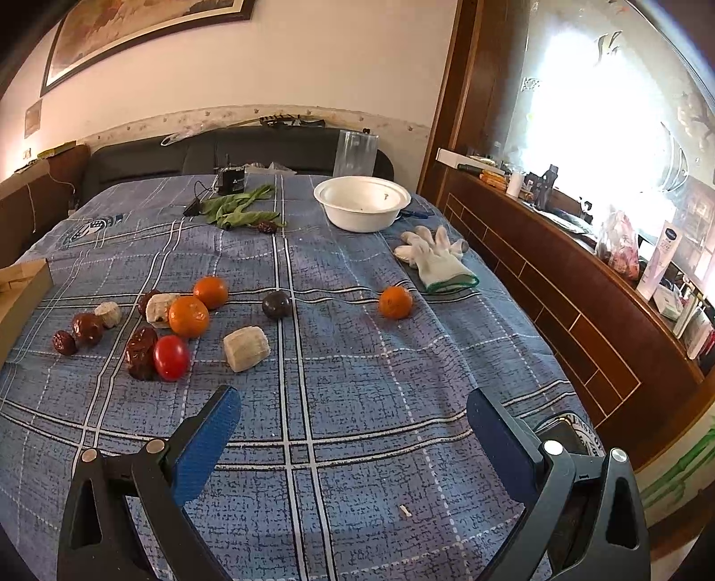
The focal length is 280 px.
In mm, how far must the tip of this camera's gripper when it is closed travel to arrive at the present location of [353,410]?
55

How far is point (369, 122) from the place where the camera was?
50.01 inches

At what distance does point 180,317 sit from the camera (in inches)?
7.03

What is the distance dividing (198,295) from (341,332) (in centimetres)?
13.2

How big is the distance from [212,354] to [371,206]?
354 mm

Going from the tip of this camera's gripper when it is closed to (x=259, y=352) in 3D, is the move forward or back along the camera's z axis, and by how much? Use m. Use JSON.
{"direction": "forward", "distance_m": 0.053}

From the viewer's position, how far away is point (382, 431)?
0.542 ft

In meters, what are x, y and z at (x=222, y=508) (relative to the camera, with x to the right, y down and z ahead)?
(-0.070, 0.107, 0.106)

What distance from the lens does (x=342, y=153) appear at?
470mm

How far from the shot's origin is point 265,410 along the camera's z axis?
162 millimetres

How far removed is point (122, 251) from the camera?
269mm

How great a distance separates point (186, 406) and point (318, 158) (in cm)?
129.6

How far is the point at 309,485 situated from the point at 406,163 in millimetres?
1638

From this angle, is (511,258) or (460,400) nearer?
(460,400)

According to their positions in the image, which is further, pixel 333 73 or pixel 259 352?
pixel 333 73

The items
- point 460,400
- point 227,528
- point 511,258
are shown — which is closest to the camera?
point 227,528

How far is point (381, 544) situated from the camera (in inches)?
4.10

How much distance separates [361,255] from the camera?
343mm

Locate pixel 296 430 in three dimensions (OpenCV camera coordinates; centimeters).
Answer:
(-3.5, 7.5, 15.6)

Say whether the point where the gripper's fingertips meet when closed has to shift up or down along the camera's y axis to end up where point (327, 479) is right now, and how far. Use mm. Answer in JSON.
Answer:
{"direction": "down", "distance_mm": 60}

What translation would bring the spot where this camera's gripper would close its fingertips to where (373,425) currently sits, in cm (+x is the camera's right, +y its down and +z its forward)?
(1.3, 4.0, 3.9)

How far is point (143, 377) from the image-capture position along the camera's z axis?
0.148m

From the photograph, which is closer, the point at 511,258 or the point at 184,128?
the point at 511,258

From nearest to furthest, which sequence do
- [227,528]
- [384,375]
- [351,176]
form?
1. [227,528]
2. [384,375]
3. [351,176]

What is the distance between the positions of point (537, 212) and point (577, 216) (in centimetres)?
27.4

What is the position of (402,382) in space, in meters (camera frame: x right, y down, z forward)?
(0.037, 0.055, 0.200)

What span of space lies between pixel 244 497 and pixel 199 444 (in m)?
0.076
